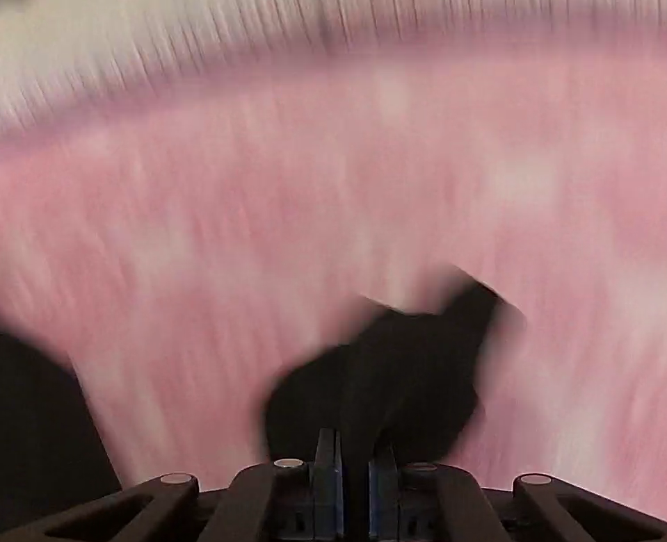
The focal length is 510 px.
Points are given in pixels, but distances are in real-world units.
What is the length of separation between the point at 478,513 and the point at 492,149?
0.327 m

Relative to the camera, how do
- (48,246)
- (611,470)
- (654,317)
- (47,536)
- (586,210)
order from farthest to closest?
1. (48,246)
2. (586,210)
3. (654,317)
4. (611,470)
5. (47,536)

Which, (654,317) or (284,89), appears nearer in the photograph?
(654,317)

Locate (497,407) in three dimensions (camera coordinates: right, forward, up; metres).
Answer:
(0.079, 0.236, -0.064)

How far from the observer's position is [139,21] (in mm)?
489

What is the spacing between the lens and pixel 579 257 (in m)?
0.285

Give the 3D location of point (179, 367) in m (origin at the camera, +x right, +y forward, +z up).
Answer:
(-0.089, 0.288, -0.054)

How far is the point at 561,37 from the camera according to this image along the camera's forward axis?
468 mm

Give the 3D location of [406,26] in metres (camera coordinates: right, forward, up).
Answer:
(0.070, 0.482, 0.247)

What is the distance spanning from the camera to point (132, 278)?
34.4 cm

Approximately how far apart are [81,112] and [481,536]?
1.975 feet

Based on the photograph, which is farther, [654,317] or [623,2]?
[623,2]

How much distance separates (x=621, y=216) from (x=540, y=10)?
0.280m

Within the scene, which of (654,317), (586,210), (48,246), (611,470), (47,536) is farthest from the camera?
(48,246)

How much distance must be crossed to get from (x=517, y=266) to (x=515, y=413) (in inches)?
3.65

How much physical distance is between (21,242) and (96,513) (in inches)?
16.67

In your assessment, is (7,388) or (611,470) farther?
(7,388)

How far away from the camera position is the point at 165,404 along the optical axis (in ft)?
0.896

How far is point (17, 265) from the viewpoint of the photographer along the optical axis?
0.390 meters

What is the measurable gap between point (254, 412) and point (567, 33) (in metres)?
0.475

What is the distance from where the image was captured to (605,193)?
315 millimetres

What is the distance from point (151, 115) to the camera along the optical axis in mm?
498

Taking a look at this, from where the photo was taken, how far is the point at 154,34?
49.1cm
